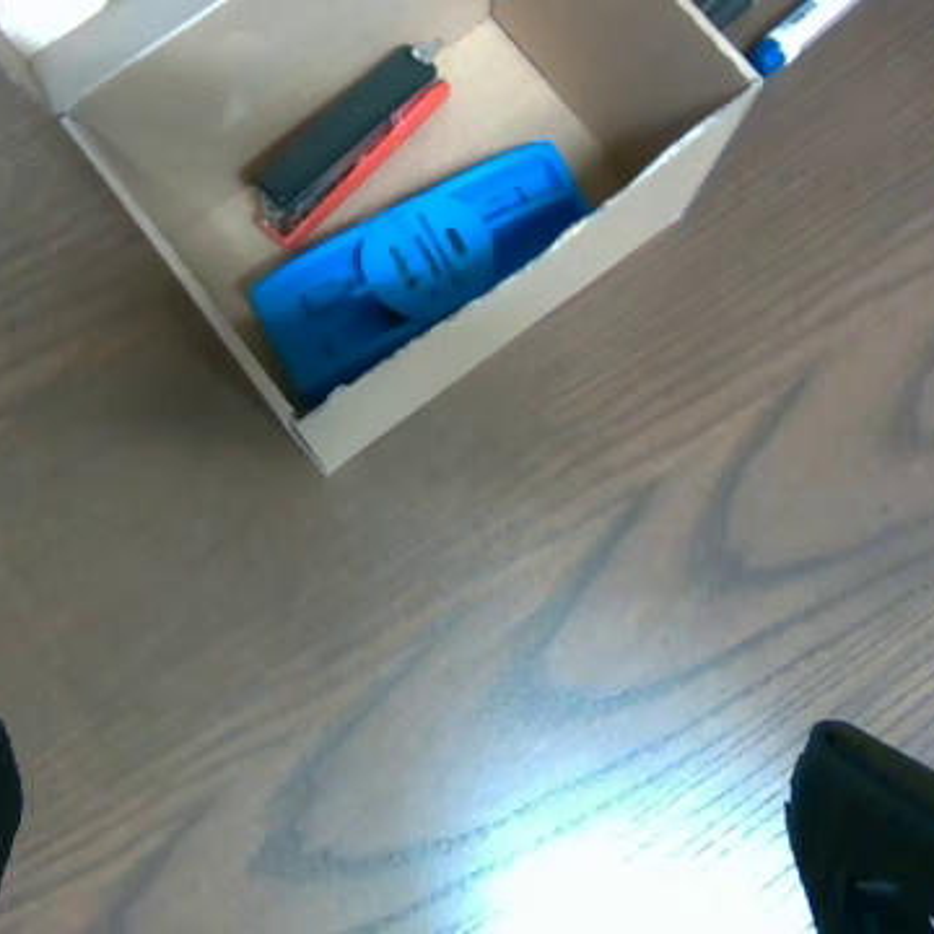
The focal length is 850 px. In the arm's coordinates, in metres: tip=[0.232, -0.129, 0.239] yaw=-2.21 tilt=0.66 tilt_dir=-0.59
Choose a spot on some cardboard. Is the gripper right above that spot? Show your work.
Cardboard: at (177, 81)
Spot straight below the gripper: (413, 677)
Gap right in the image ≈ -0.085 m
Gap up in the image ≈ 0.210 m
Image right, in the arm's axes = (cos(yaw), sin(yaw)) = (cos(-2.21), sin(-2.21)) = (-0.597, -0.803)
Image up, in the arm's axes = (-sin(yaw), cos(yaw)) = (0.803, -0.597)
Move = gap right × image right + gap up × image up = -0.085 × (-0.597, -0.803) + 0.210 × (0.803, -0.597) = (0.219, -0.057) m
New position = tip + move = (0.232, -0.129) + (0.219, -0.057) = (0.451, -0.186) m
Length of the move = √(0.219² + (-0.057)²) = 0.226 m
Lined up (within 0.02 m)? 0.226 ≥ 0.02, so no
